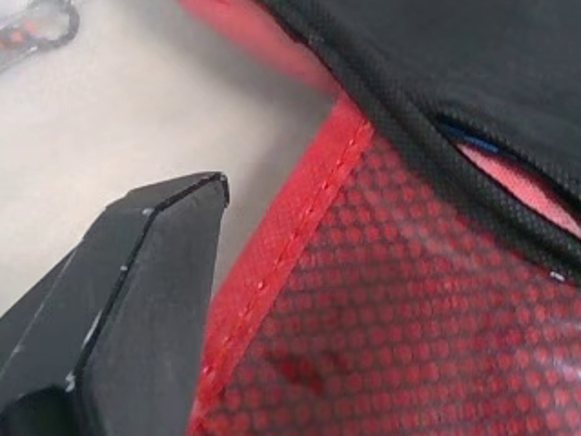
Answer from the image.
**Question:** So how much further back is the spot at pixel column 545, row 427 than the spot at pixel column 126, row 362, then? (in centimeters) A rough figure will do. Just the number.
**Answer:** 6

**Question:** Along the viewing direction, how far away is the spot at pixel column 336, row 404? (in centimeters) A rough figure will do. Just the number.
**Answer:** 13

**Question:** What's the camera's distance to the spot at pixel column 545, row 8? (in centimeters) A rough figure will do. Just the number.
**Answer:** 19

